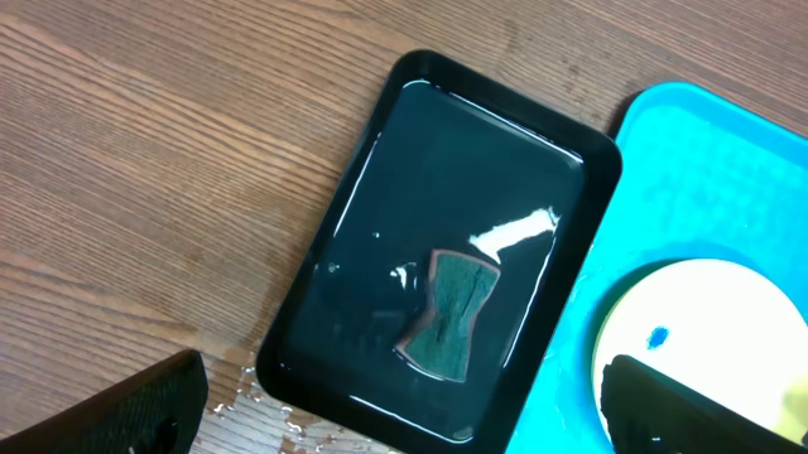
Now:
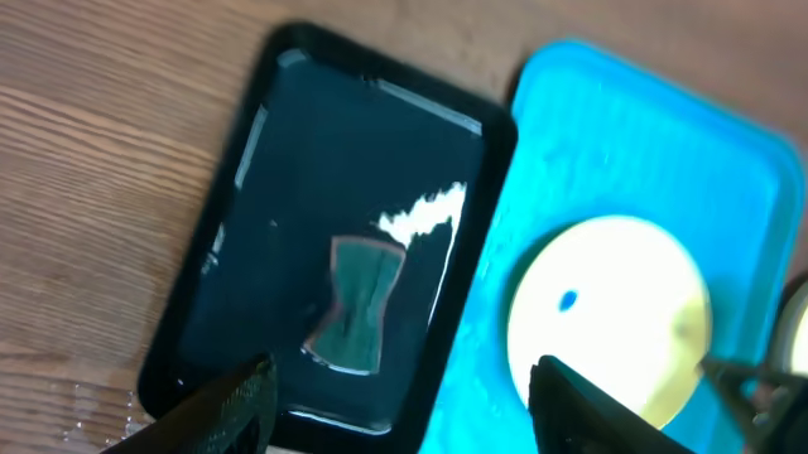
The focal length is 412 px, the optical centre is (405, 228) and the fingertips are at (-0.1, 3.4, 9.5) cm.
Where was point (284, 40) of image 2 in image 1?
[409, 68]
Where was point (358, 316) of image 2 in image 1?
[452, 325]
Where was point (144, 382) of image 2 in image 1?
[261, 360]
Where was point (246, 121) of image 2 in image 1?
[369, 139]
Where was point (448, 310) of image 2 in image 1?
[538, 331]
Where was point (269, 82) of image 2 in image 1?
[392, 105]
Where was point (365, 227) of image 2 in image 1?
[463, 243]
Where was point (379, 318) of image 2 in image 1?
[469, 329]
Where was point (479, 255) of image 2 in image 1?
[574, 281]
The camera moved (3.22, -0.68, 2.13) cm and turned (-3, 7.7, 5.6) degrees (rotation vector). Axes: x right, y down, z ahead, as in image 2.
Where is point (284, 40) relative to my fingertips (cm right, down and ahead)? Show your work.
In image 1: (409, 68)
Lens distortion: small
With the camera's turn undone = (409, 68) rotated by (3, -7.7, -5.6) degrees = (336, 44)
Shift in x = 336 - 284 = 52 px
Pixels from centre = 336 - 405 = -69 px
Depth = (focal length × move right - pixels from centre × move ahead) / shift = (412 × 3.22 - (-69) × 2.13) / 52 = (1326.64 - (-146.97)) / 52 = 1473.61 / 52 = 28.3 cm
Right of the camera = (x - centre x) × depth / focal length = (284 - 405) × 28.3 / 412 = -8.3 cm
Down from the camera = (y - centre y) × depth / focal length = (40 - 228) × 28.3 / 412 = -12.9 cm
Offset = (right, down, depth) - fingertips = (-8.3, -12.9, 28.3) - (-0.1, 3.4, 9.5) = (-8.2, -16.3, 18.8) cm
Between the fingers? no
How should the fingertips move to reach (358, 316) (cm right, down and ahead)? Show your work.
In image 1: (452, 325)
Lens distortion: small
With the camera's turn undone = (452, 325) rotated by (3, -7.7, -5.6) degrees = (404, 300)
Shift in x = 404 - 358 = 46 px
Pixels from centre = 404 - 405 = -1 px
Depth = (focal length × move right - pixels from centre × move ahead) / shift = (412 × 3.22 - (-1) × 2.13) / 46 = (1326.64 - (-2.13)) / 46 = 1328.77 / 46 = 28.9 cm
Right of the camera = (x - centre x) × depth / focal length = (358 - 405) × 28.9 / 412 = -3.3 cm
Down from the camera = (y - centre y) × depth / focal length = (316 - 228) × 28.9 / 412 = 6.2 cm
Offset = (right, down, depth) - fingertips = (-3.3, 6.2, 28.9) - (-0.1, 3.4, 9.5) = (-3.2, 2.8, 19.4) cm
Between the fingers? no
